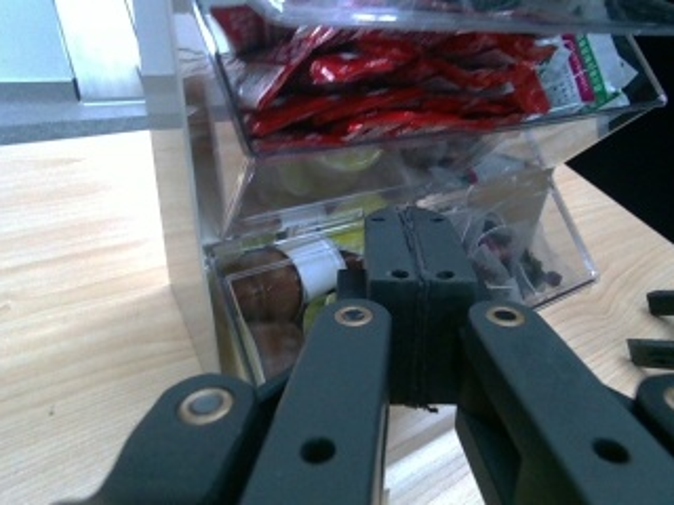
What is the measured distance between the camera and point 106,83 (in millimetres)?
1766

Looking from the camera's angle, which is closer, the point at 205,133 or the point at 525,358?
the point at 525,358

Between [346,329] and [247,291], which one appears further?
[247,291]

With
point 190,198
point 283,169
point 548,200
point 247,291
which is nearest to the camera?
point 283,169

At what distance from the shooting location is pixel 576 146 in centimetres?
28.5

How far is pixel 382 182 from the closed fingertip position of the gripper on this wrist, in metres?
0.11

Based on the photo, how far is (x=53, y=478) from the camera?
25.6 centimetres

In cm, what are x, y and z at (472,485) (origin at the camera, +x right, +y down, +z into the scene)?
(8.6, 14.8, 28.3)

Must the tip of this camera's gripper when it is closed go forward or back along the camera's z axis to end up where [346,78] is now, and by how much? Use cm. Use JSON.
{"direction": "forward", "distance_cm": 3.4}

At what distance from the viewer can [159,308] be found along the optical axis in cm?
34.4

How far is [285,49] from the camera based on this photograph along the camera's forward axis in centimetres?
13.4

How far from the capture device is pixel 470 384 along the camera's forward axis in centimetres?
8.0

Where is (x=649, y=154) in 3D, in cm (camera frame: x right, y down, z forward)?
(84.9, -26.6, 117.0)

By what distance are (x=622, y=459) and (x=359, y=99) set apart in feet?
0.41

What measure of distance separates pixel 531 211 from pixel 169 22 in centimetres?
27.9

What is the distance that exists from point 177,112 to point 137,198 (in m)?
0.26

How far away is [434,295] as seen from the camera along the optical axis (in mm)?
87

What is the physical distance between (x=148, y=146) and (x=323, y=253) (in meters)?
0.30

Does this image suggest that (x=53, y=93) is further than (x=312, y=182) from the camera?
Yes

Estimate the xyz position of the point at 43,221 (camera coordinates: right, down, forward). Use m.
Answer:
(-0.236, -0.025, 0.387)

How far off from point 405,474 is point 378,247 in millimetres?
232

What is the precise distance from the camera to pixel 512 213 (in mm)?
346

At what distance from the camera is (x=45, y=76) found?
1.59 meters

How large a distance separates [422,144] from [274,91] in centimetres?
6.2

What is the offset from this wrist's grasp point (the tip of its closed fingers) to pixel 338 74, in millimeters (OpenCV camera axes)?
(-13, -49, 31)

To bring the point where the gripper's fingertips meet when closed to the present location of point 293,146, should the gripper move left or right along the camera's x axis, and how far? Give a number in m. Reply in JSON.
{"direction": "left", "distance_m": 0.026}

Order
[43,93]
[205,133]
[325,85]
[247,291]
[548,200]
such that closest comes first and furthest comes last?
[325,85], [205,133], [247,291], [548,200], [43,93]
